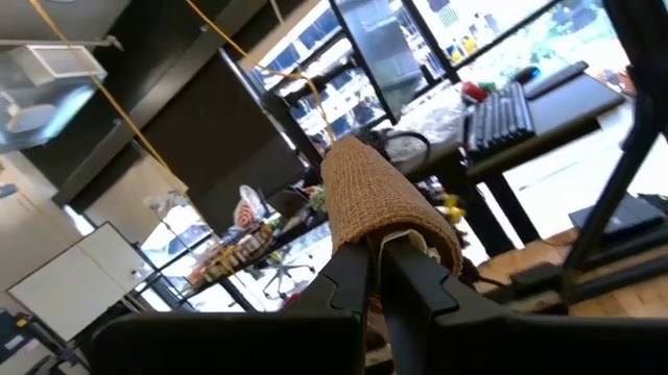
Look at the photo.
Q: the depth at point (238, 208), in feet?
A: 11.7 feet
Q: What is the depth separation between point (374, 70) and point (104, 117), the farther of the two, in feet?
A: 9.4 feet
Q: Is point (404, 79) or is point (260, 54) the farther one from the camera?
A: Point (260, 54)
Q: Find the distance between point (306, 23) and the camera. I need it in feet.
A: 10.3 feet
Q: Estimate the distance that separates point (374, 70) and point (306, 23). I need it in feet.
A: 8.6 feet
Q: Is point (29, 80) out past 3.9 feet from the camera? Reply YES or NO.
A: YES
